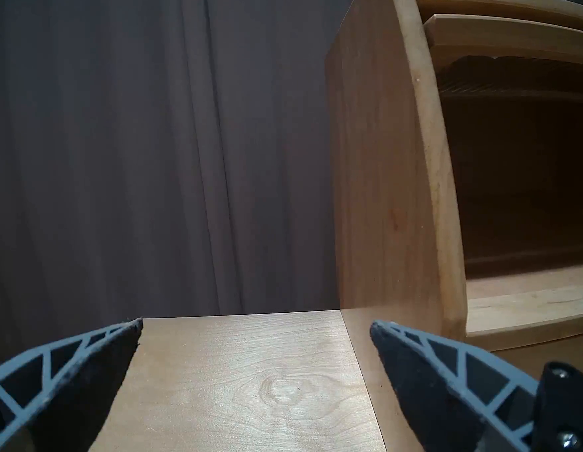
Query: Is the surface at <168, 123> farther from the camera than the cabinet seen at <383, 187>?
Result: Yes
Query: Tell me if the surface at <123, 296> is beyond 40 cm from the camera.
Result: Yes
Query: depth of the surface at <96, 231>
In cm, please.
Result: 102.1
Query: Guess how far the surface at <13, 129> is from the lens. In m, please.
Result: 0.956
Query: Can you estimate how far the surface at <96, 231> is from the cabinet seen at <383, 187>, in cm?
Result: 106.5
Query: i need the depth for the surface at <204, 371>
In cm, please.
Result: 38.9
